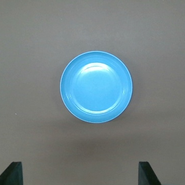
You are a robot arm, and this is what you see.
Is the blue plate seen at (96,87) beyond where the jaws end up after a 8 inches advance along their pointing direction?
yes
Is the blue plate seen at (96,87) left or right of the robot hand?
I'd say right.
